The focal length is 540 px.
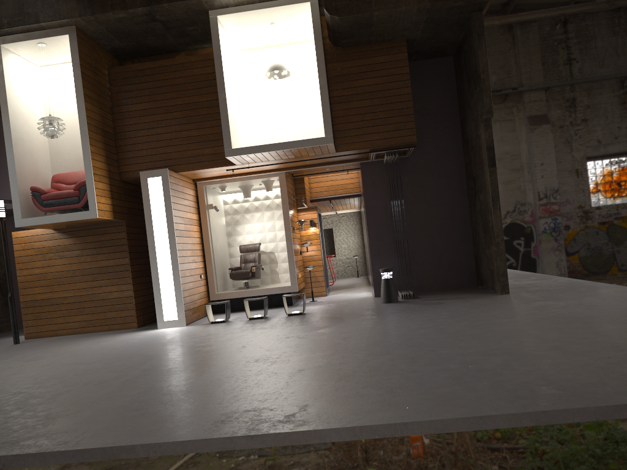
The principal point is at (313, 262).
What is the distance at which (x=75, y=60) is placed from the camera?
9893 mm

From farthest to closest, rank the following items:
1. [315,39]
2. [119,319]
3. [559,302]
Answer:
[119,319]
[315,39]
[559,302]

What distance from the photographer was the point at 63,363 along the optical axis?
7528 millimetres

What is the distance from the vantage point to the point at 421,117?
11.9 m

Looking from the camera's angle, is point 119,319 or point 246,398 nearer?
point 246,398

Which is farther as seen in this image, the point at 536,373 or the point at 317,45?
the point at 317,45

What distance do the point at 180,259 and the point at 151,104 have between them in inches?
127

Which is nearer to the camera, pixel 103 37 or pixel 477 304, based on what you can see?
pixel 477 304

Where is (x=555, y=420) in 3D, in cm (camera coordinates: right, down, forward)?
(153, 100, 343)

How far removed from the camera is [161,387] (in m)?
5.36

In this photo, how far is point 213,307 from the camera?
12480 millimetres

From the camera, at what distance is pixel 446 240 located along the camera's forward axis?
11955 mm

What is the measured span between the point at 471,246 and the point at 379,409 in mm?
8730

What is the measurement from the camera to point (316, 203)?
15.4 metres

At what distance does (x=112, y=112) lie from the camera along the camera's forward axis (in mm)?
11058

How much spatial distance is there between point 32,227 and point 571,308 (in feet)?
31.1

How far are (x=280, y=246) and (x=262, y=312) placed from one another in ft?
8.80

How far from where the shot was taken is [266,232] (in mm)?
13834

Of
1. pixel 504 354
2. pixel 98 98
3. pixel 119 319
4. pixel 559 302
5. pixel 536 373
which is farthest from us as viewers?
pixel 119 319

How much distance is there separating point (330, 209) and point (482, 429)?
1523cm

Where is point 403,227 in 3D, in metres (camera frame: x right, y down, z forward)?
(1.88, -0.72, 11.28)

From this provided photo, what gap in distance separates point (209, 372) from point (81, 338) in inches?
223

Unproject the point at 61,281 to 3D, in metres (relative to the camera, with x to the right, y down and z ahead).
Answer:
(-5.22, 0.40, 11.25)
